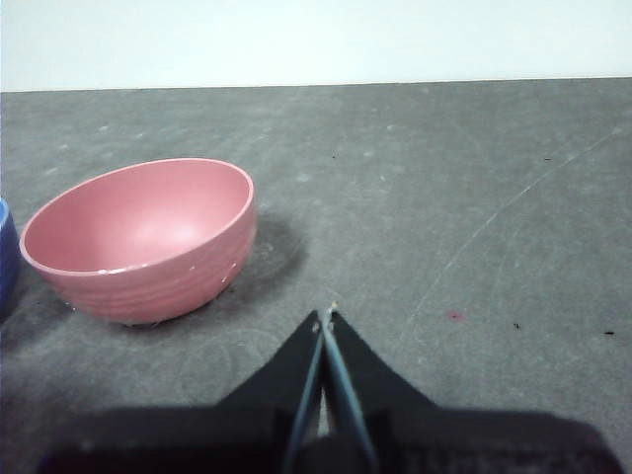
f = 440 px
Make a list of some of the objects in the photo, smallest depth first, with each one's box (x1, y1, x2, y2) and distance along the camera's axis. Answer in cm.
- blue bowl: [0, 199, 20, 310]; 30.2 cm
- pink bowl: [20, 158, 256, 324]; 36.7 cm

